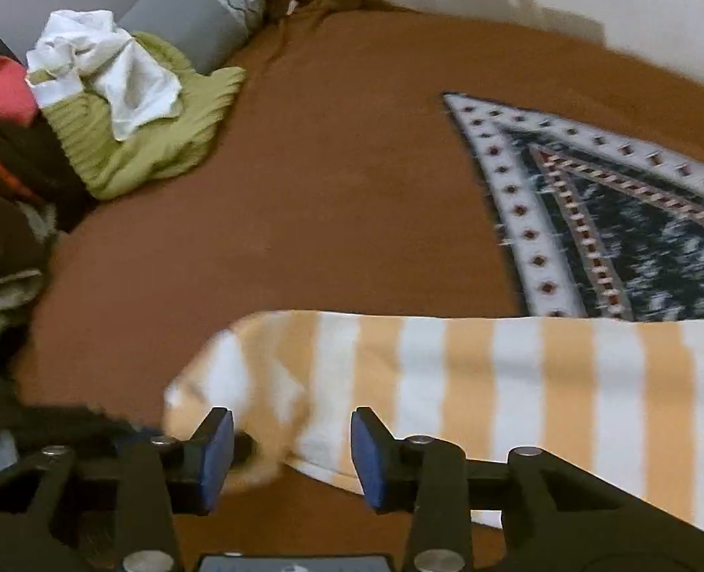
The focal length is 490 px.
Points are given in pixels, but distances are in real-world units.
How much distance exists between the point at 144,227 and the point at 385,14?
15.44 inches

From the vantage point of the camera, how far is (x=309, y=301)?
1.050 feet

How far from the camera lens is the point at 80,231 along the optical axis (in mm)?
518

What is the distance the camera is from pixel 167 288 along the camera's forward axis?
38.5 cm

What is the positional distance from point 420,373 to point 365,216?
135 mm

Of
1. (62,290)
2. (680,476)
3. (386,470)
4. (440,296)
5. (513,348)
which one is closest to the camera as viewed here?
(386,470)

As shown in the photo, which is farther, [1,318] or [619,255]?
[1,318]

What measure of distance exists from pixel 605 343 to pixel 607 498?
0.584ft

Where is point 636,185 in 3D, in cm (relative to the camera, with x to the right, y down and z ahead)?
(18.1, -6.4, 27.2)

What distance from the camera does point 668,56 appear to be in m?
0.329

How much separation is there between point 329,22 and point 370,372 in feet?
1.718

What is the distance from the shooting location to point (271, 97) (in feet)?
1.700

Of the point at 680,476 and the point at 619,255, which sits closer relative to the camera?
the point at 680,476

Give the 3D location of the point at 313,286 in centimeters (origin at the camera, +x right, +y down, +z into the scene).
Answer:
(-2.5, 0.1, 32.7)

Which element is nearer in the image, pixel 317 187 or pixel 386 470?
pixel 386 470

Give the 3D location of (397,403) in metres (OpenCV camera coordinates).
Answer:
(0.024, 0.060, 0.249)

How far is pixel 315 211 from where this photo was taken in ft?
1.218

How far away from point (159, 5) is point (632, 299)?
0.686m

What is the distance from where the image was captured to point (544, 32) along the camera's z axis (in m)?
0.410

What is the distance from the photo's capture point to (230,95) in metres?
0.532

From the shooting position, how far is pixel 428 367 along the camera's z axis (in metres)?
0.254

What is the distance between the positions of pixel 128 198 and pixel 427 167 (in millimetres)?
346

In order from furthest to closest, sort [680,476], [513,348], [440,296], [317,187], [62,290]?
[62,290] → [317,187] → [440,296] → [513,348] → [680,476]
